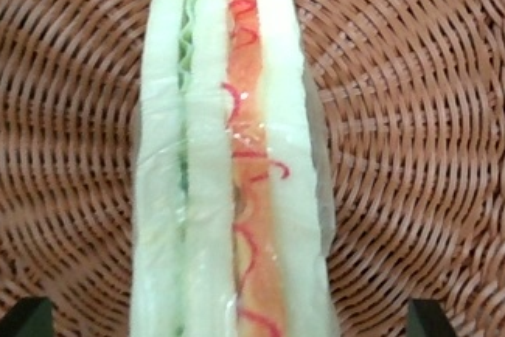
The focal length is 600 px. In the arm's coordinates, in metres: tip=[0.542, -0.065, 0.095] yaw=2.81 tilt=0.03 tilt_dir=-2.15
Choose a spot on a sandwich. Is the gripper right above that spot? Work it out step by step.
Sandwich: at (232, 232)
Where the gripper would land: (234, 308)
Gap right in the image ≈ 0.001 m
Gap up in the image ≈ 0.026 m
Image right, in the arm's axes = (cos(yaw), sin(yaw)) = (cos(2.81), sin(2.81)) = (-0.946, 0.326)
Image up, in the arm's axes = (-sin(yaw), cos(yaw)) = (-0.326, -0.946)
Move = gap right * image right + gap up * image up = 0.001 * (-0.946, 0.326) + 0.026 * (-0.326, -0.946) = (-0.009, -0.024) m
Goal = tip + move = (0.542, -0.065) + (-0.009, -0.024) = (0.533, -0.089) m
Length of the move = sqrt((-0.009)^2 + (-0.024)^2) = 0.026 m
Lined up (within 0.02 m)? 0.026 >= 0.02, so no
